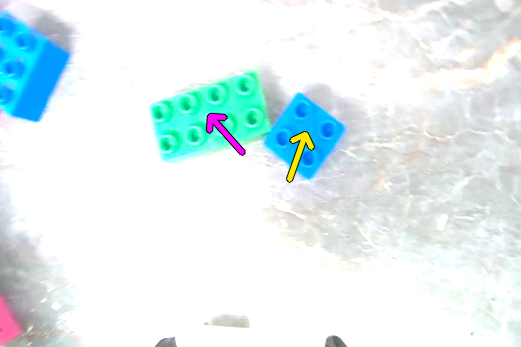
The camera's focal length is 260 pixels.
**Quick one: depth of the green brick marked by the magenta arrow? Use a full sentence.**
The camera depth at the green brick marked by the magenta arrow is 14.1 cm.

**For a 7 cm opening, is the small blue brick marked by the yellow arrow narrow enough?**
Yes

